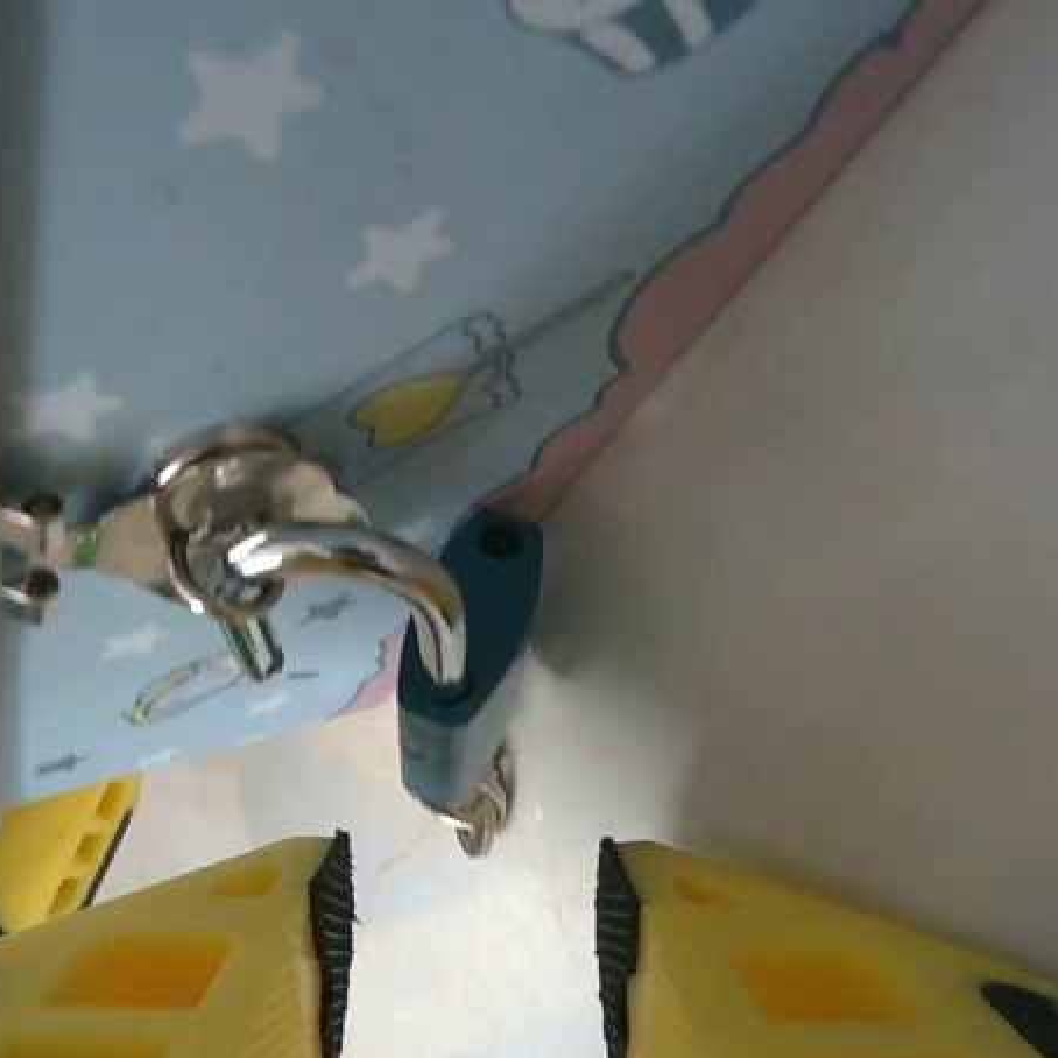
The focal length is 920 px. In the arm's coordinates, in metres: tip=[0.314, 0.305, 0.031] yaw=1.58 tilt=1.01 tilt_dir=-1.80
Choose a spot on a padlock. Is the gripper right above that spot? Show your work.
Padlock: pixel (464, 665)
Going straight down, the gripper lands at: (627, 829)
Gap right in the image ≈ -0.002 m
Gap up in the image ≈ 0.024 m
Image right, in the arm's axes = (cos(yaw), sin(yaw)) = (cos(1.58), sin(1.58)) = (-0.009, 1.000)
Image up, in the arm's axes = (-sin(yaw), cos(yaw)) = (-1.000, -0.009)
Move = gap right * image right + gap up * image up = -0.002 * (-0.009, 1.000) + 0.024 * (-1.000, -0.009) = (-0.024, -0.002) m
Goal = tip + move = (0.314, 0.305) + (-0.024, -0.002) = (0.290, 0.303) m
Distance to move = sqrt((-0.024)^2 + (-0.002)^2) = 0.024 m
Lined up (within 0.02 m)? 0.024 >= 0.02, so no
